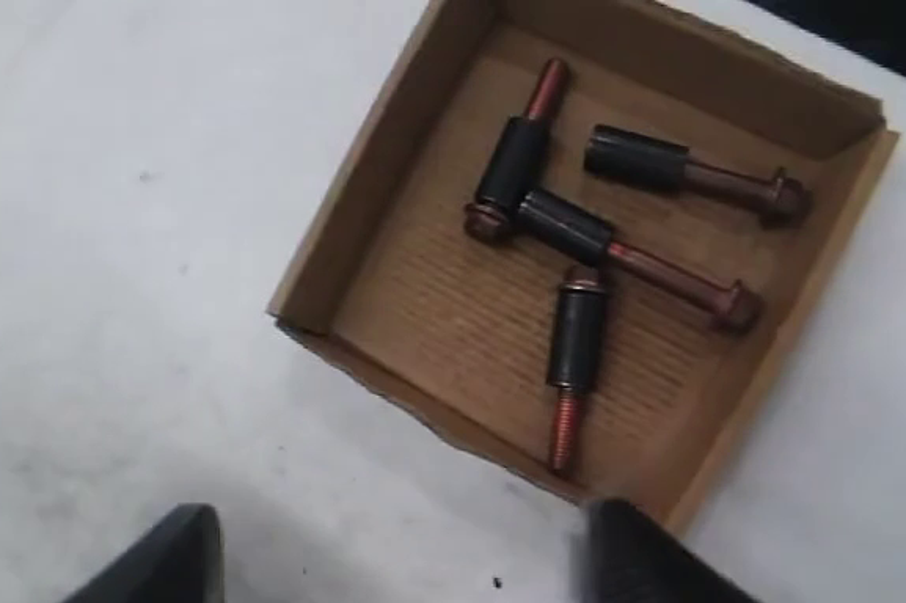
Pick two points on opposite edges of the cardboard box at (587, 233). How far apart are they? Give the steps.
Real size ≈ 16.0 cm
Endpoints: (364, 121), (796, 339)
Size in the image = sqrt((796 - 364)^2 + (339 - 121)^2) = 484 px
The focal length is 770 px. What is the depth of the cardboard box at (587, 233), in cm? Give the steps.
Distance = focal length * real size / size in the image = 770 * 16.0 / 484 = 25.5 cm
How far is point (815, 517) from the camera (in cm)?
27.5
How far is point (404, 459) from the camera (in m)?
0.30
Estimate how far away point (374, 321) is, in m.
0.31
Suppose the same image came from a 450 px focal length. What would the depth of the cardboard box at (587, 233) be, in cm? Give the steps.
Distance = focal length * real size / size in the image = 450 * 16.0 / 484 = 14.9 cm
